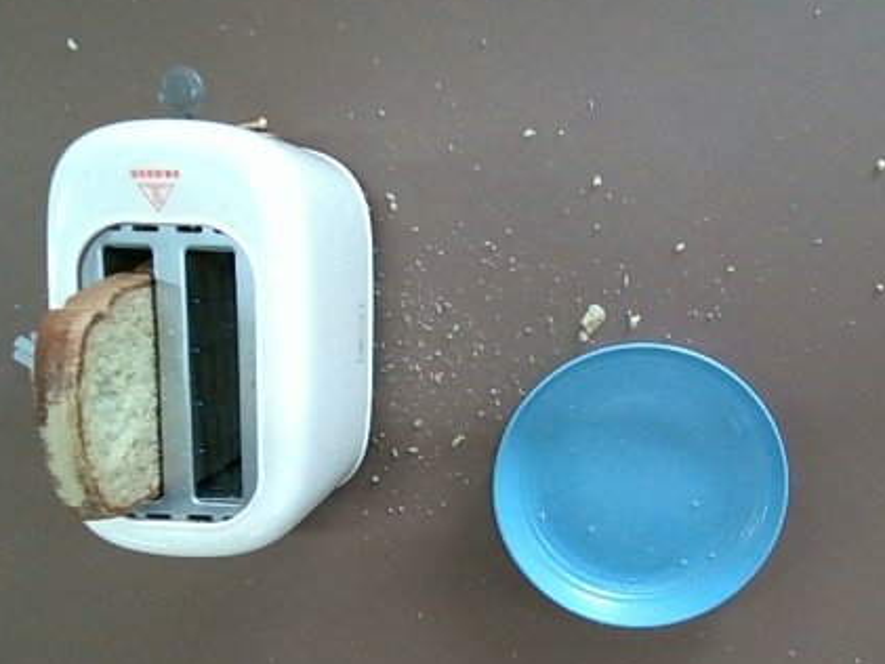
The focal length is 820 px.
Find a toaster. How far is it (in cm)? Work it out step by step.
Position in the image: (247, 221)
Endpoints: (209, 122), (209, 555)
Size in pixels = 555 - 122 = 433 px
True size ~ 21.6 cm
Depth = focal length * true size / size in pixels = 820 * 21.6 / 433 = 40.9 cm
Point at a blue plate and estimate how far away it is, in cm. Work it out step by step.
Position in the image: (642, 473)
Endpoints: (495, 485), (787, 485)
Size in pixels = 787 - 495 = 292 px
True size ~ 19.6 cm
Depth = focal length * true size / size in pixels = 820 * 19.6 / 292 = 55.0 cm
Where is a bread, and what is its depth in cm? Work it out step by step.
Position in the image: (95, 368)
Endpoints: (91, 285), (103, 518)
Size in pixels = sqrt((103 - 91)**2 + (518 - 285)**2) = 233 px
True size ~ 10.5 cm
Depth = focal length * true size / size in pixels = 820 * 10.5 / 233 = 37.0 cm
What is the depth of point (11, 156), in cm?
54.6
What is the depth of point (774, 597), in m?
0.583
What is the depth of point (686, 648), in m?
0.591
